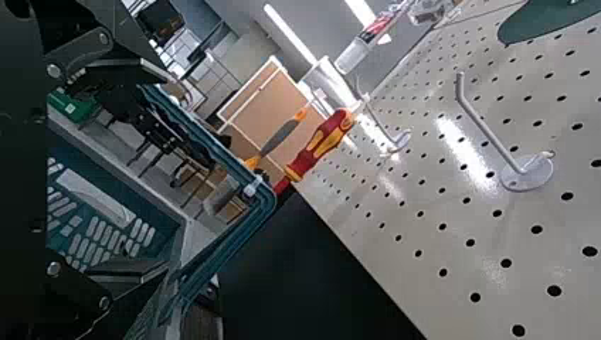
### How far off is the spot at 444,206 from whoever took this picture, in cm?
about 26.4 centimeters

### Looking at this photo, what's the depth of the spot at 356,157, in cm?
about 45.7 centimeters

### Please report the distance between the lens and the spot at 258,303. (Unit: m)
about 0.477 meters

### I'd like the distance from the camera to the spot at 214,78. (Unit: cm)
about 457.2 centimeters

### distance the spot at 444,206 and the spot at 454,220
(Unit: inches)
about 0.8 inches

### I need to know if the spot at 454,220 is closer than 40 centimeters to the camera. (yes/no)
yes

